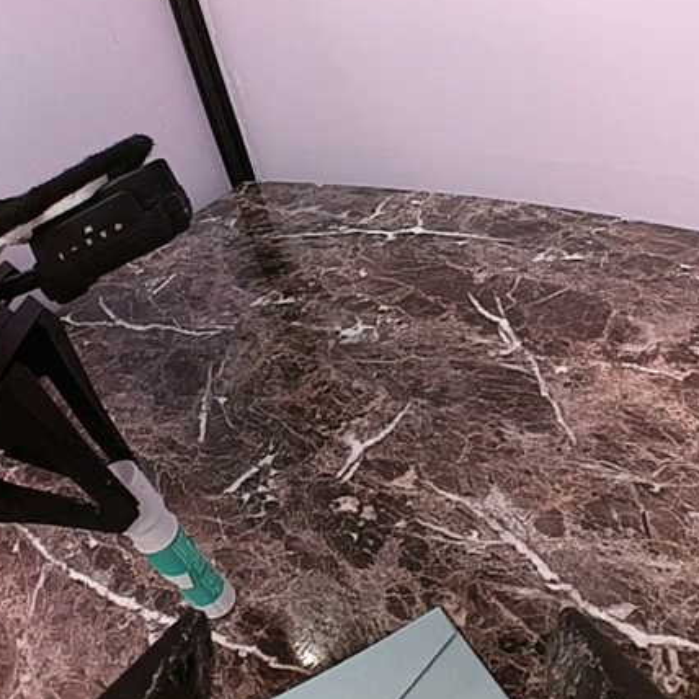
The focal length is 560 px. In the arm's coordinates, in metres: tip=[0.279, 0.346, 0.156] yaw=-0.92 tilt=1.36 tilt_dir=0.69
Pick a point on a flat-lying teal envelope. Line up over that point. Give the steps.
Flat-lying teal envelope: at (420, 690)
Where the gripper would land: below the picture
Offset right in the picture ≈ -0.010 m
Offset up in the picture ≈ 0.038 m
Picture right, in the arm's axes = (cos(yaw), sin(yaw)) = (cos(-0.92), sin(-0.92)) = (0.606, -0.796)
Picture up, in the arm's axes = (-sin(yaw), cos(yaw)) = (0.796, 0.606)
Move = offset right × picture right + offset up × picture up = -0.010 × (0.606, -0.796) + 0.038 × (0.796, 0.606) = (0.024, 0.031) m
Target = tip + move = (0.279, 0.346) + (0.024, 0.031) = (0.303, 0.377) m
Distance to move = √(0.024² + 0.031²) = 0.039 m
Lined up to begin with (within 0.02 m)? 0.039 ≥ 0.02, so no
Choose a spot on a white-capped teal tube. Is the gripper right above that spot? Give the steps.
White-capped teal tube: at (159, 538)
Where the gripper would land: below the picture
Offset right in the picture ≈ -0.110 m
Offset up in the picture ≈ 0.082 m
Picture right, in the arm's axes = (cos(yaw), sin(yaw)) = (cos(-0.92), sin(-0.92)) = (0.606, -0.796)
Picture up, in the arm's axes = (-sin(yaw), cos(yaw)) = (0.796, 0.606)
Move = offset right × picture right + offset up × picture up = -0.110 × (0.606, -0.796) + 0.082 × (0.796, 0.606) = (-0.001, 0.137) m
Target = tip + move = (0.279, 0.346) + (-0.001, 0.137) = (0.278, 0.483) m
Distance to move = √((-0.001)² + 0.137²) = 0.137 m
Lined up (within 0.02 m)? 0.137 ≥ 0.02, so no
